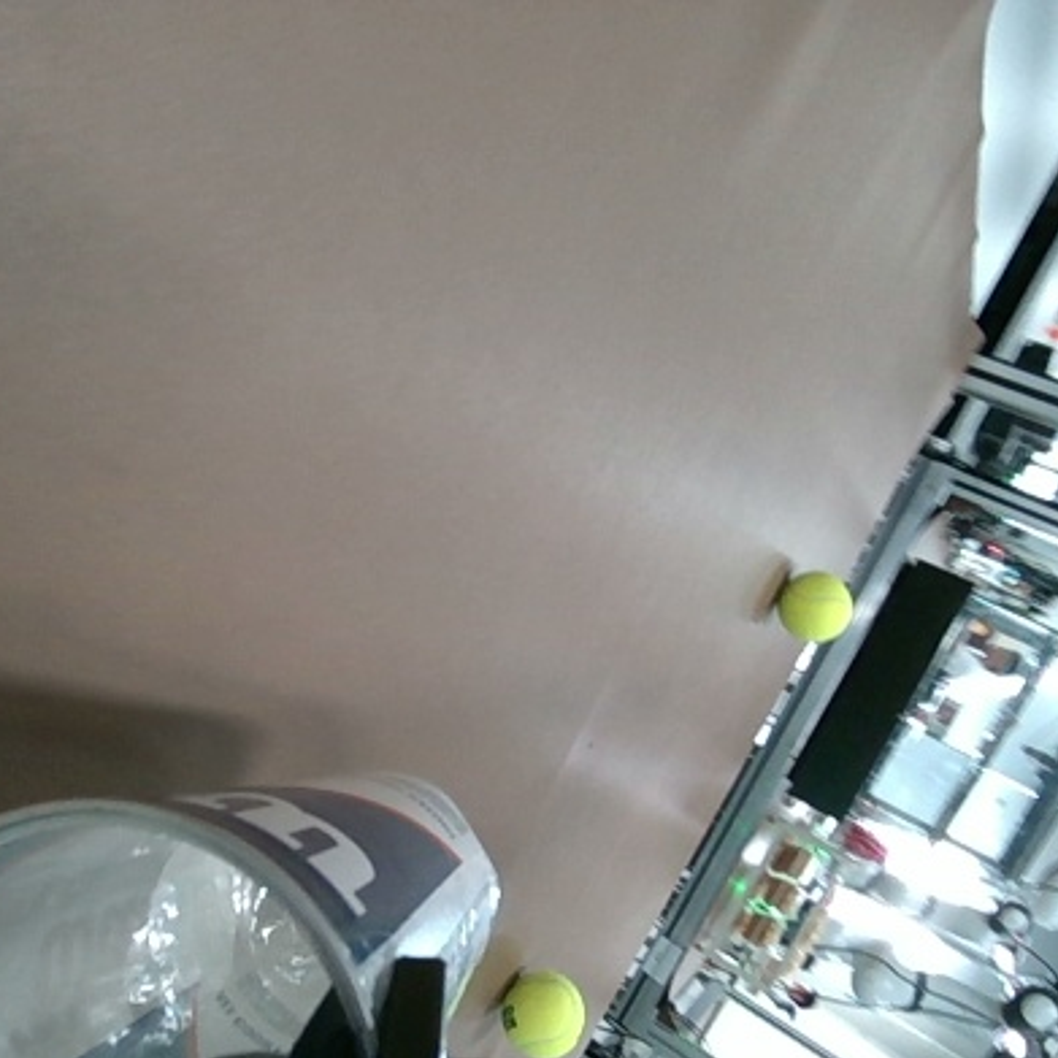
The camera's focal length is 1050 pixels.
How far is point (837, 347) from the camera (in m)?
0.73
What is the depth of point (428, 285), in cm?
29.7
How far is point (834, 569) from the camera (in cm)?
121.5
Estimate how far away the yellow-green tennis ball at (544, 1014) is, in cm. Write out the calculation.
Actual size ~ 6.6 cm
Endpoints: (514, 1045), (574, 985)
Size in the image = sqrt((574 - 514)**2 + (1045 - 985)**2) = 85 px
Distance = focal length * actual size / size in the image = 1050 * 6.6 / 85 = 81.5 cm
